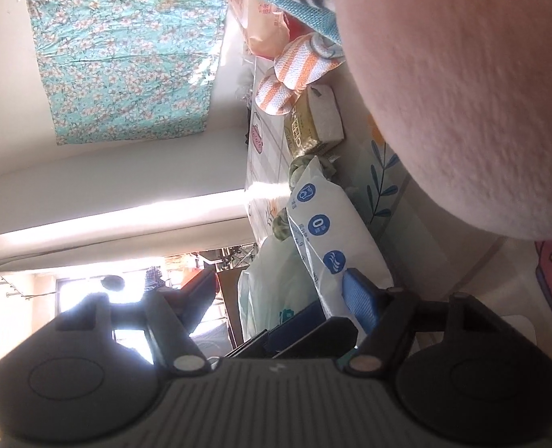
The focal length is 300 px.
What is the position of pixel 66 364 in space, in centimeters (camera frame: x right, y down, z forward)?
(-4.7, 3.2, 5.0)

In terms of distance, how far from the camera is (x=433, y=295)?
0.135 m

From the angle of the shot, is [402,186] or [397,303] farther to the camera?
[402,186]

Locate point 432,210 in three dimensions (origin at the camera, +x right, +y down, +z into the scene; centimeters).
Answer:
(7.4, -0.6, 12.8)

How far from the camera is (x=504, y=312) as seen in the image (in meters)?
0.092

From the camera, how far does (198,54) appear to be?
4.451 ft

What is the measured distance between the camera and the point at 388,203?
0.525 feet

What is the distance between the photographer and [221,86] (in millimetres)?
1553

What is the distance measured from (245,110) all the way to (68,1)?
124.1cm

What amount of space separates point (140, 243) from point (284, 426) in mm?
2162

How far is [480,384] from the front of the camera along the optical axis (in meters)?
0.045

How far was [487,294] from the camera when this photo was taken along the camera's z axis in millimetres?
101

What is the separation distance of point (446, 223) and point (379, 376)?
0.301 feet

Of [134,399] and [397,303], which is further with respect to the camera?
[397,303]

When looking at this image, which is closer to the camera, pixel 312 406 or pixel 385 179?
pixel 312 406

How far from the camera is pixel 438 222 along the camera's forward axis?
4.95 inches

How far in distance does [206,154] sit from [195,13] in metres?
0.924
